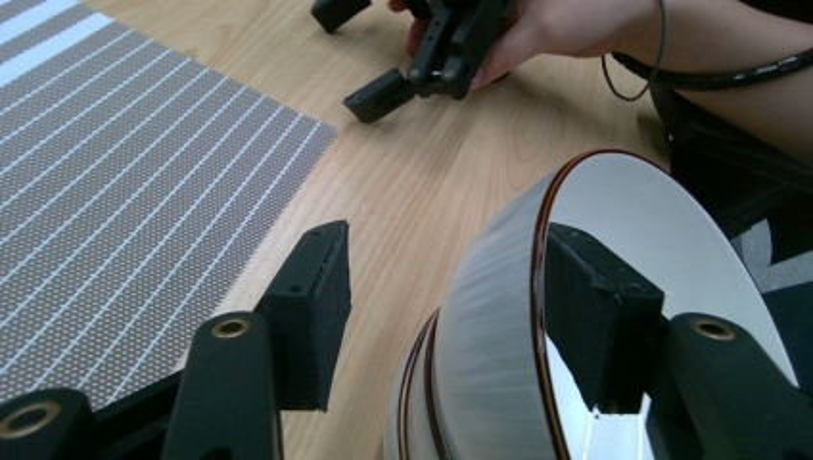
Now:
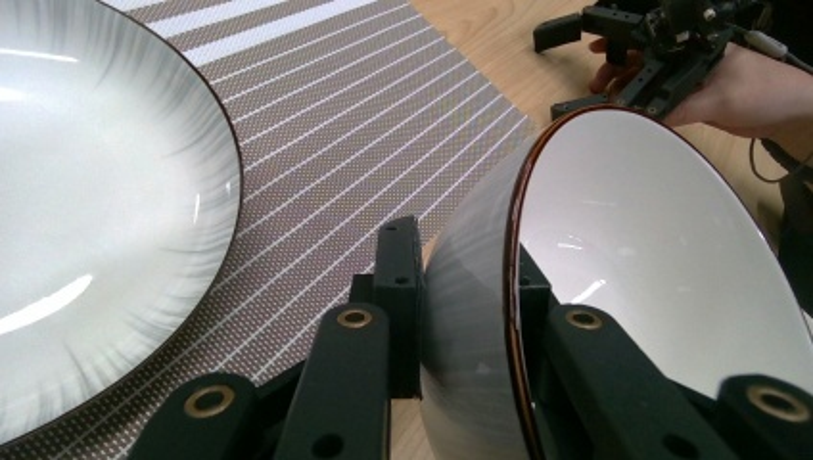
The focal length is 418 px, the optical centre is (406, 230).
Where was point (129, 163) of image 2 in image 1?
out of view
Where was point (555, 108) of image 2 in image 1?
[347, 102]
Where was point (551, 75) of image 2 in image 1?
[353, 56]
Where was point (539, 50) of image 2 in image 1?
[332, 30]
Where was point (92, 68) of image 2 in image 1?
out of view
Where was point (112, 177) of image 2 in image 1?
out of view
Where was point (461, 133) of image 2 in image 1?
[225, 179]
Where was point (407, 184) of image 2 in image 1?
[144, 284]
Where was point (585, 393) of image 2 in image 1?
on the gripper
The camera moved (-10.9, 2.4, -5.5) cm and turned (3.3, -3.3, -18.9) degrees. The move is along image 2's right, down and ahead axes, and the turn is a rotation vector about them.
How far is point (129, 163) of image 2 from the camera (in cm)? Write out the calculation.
Same point in image 1: out of view, so can't triangulate
Estimated depth ≈ 17.6 cm
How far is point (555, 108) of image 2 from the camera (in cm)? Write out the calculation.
Same point in image 1: (347, 102)
Lens distortion: small
Without the rotation = (347, 102) rotated by (-3.3, 3.3, 18.9) degrees = (411, 120)
Shift in x = 411 - 555 = -144 px
Pixels from centre = 411 - 406 = 5 px
Depth = (focal length · move right - pixels from centre · move ahead) / shift = (418 · (-10.9) - 5 · (-5.5)) / (-144) = (-4556.2 - (-27.5)) / (-144) = -4528.7 / (-144) = 31.4 cm
